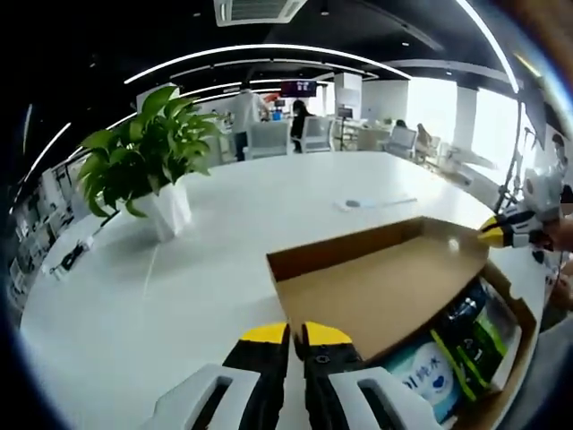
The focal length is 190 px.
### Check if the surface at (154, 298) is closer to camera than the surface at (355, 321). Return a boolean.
false

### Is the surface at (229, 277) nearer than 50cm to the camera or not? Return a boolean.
true

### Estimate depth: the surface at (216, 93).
approx. 453.0cm

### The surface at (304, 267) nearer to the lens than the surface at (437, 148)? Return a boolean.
true

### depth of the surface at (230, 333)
approx. 21.5cm

